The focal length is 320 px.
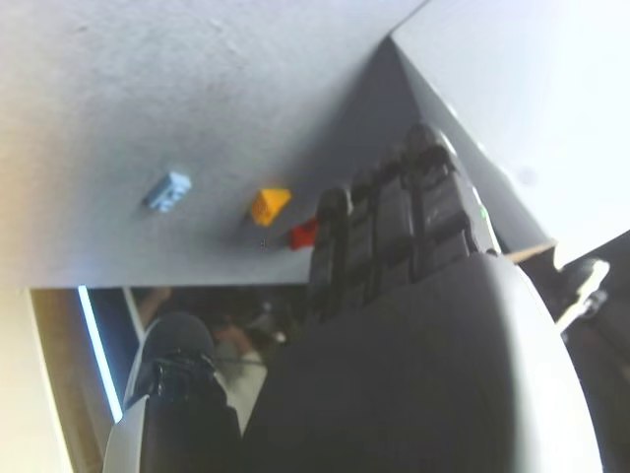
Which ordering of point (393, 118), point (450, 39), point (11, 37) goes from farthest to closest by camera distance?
point (393, 118), point (450, 39), point (11, 37)

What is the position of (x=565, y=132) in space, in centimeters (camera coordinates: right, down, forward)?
(11.7, -6.1, 16.5)

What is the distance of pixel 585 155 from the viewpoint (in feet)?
0.53

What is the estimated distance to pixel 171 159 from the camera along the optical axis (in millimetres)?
225

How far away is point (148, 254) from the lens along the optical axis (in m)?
0.32

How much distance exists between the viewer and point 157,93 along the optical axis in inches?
7.01

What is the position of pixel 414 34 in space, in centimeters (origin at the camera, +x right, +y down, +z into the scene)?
(5.0, -13.9, 20.7)

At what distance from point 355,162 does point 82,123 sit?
236 millimetres

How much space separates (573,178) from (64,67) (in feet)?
0.82

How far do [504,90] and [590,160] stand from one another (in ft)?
0.19

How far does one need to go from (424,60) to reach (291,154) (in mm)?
129

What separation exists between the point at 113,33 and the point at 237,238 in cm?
24.7

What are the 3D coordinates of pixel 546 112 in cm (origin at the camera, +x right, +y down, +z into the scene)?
(11.1, -7.3, 17.0)

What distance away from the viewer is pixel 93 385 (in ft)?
1.55

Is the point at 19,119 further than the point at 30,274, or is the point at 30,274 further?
the point at 30,274

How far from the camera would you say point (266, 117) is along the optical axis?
0.758ft

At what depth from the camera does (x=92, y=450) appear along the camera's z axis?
0.43 m

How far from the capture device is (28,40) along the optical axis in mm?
129

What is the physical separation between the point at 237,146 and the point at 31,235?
0.16 metres

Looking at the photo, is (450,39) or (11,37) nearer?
(11,37)

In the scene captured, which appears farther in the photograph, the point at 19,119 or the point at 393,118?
the point at 393,118

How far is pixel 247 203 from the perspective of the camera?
0.32 meters

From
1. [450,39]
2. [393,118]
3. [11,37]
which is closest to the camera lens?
[11,37]
